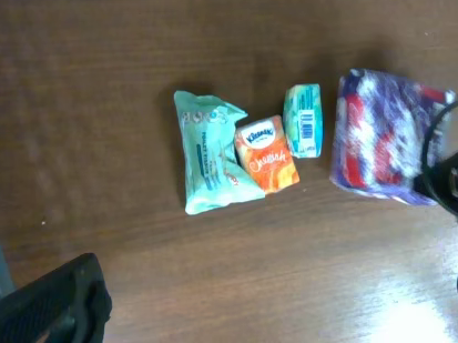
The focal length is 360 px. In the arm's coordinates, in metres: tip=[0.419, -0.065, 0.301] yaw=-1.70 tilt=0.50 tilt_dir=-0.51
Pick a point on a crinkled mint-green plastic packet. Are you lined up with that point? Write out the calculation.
Crinkled mint-green plastic packet: at (220, 183)
Where the gripper would land: (228, 178)
Offset right in the image ≈ -0.009 m
Offset up in the image ≈ -0.004 m
Image right, in the arm's axes = (cos(yaw), sin(yaw)) = (cos(-1.70), sin(-1.70)) = (-0.129, -0.992)
Image up, in the arm's axes = (-sin(yaw), cos(yaw)) = (0.992, -0.129)
Move = offset right * image right + offset up * image up = -0.009 * (-0.129, -0.992) + (-0.004) * (0.992, -0.129) = (-0.003, 0.009) m
New position = tip + move = (0.419, -0.065) + (-0.003, 0.009) = (0.416, -0.056) m
Length of the move = sqrt((-0.003)^2 + 0.009^2) = 0.009 m
Lined up (within 0.02 m)? 0.009 < 0.02, so yes
